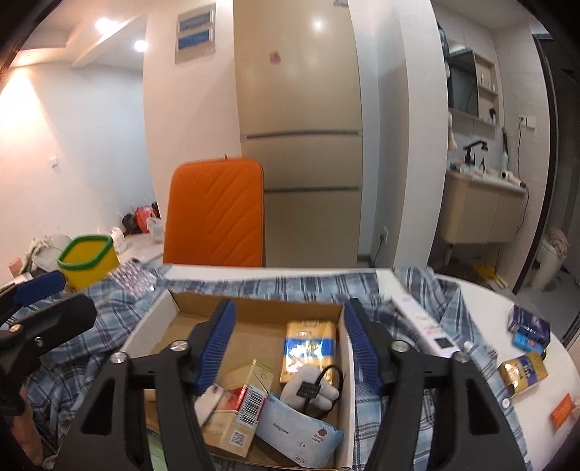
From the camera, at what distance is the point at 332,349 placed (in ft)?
0.705

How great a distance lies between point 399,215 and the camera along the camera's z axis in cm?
108.3

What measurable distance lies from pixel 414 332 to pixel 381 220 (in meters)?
1.287

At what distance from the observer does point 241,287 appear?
1.141 ft

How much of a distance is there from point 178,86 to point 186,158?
56.4 cm

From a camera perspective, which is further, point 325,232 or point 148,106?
point 148,106

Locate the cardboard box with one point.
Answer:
(251, 310)

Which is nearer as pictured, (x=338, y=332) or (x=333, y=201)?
(x=338, y=332)

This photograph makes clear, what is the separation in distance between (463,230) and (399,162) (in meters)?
0.577

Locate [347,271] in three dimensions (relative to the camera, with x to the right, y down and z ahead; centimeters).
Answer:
(10.0, 4.7, 38.1)

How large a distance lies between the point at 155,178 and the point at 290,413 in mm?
1826

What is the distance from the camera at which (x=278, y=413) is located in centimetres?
14.0

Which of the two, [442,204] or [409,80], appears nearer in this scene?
[409,80]

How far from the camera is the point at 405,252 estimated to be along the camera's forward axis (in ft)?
3.738

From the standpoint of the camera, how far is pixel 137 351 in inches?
7.75

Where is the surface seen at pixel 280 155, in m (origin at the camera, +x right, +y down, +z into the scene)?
(-0.038, -0.372, 0.881)

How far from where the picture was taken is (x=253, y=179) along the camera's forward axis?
50.1 cm

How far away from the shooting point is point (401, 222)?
1.065m
